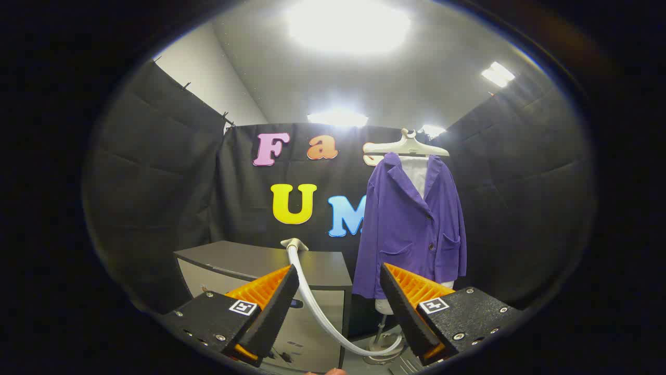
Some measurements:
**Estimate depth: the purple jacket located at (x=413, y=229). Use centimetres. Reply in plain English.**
Looks like 53.0 cm.

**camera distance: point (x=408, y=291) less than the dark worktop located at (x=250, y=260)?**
Yes.

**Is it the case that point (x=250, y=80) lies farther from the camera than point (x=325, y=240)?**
Yes.

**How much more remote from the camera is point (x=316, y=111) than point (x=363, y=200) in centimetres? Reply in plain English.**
Around 124.1 cm deeper.

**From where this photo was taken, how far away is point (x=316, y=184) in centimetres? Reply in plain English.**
That's 114.1 cm.

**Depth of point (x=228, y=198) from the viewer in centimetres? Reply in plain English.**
Looks like 99.7 cm.

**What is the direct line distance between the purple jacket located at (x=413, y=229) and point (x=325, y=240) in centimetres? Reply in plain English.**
approx 63.8 cm

